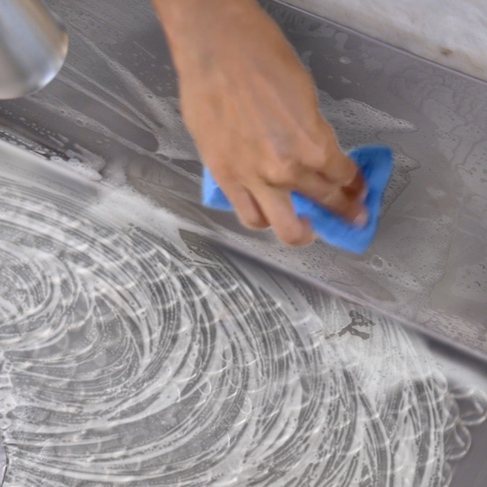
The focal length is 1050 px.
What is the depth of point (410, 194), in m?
0.739
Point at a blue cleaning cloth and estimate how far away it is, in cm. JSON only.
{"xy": [322, 216], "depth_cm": 70.1}
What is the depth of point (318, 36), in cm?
69.5
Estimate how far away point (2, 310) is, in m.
0.861
